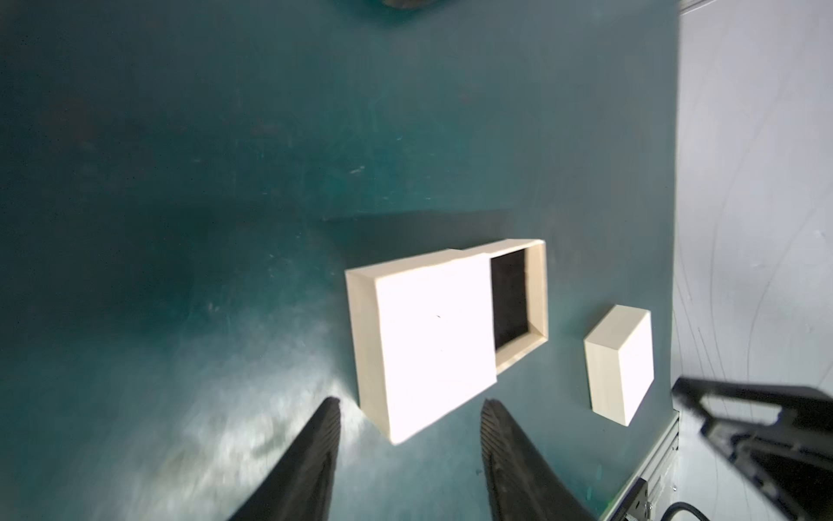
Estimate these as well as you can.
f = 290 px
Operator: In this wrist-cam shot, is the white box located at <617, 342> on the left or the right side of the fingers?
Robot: Relative to my fingers, the white box located at <617, 342> is on my right.
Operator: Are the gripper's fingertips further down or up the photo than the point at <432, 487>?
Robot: The gripper's fingertips are further up in the photo.
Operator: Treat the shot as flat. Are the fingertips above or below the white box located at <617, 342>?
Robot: The fingertips appear below the white box located at <617, 342> in the shot.
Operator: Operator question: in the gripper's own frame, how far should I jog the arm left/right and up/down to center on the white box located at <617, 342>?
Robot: To center the white box located at <617, 342> on the tool axis, the gripper moves 8.6 inches right and 5.2 inches down.
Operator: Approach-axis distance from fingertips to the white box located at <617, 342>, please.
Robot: The axial distance from the jaws to the white box located at <617, 342> is 6.8 inches.
